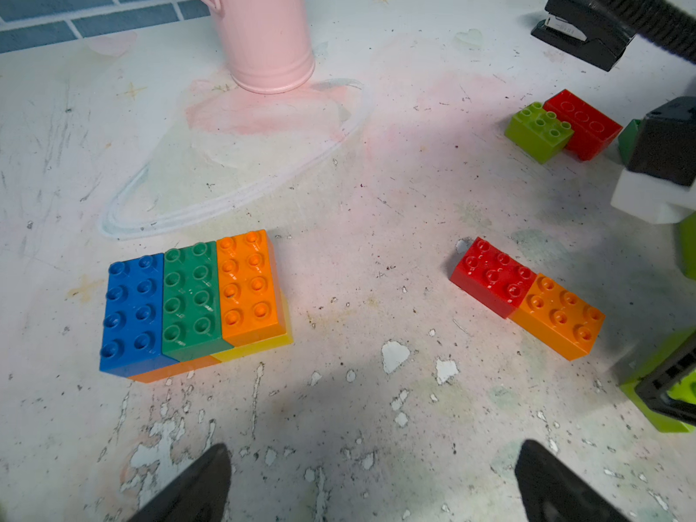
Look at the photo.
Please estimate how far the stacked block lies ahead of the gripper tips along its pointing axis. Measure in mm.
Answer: 87 mm.
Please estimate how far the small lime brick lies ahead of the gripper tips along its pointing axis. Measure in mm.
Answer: 225 mm.
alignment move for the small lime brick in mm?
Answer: 148 mm right; 80 mm up.
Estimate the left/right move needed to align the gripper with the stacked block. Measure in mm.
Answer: 108 mm left.
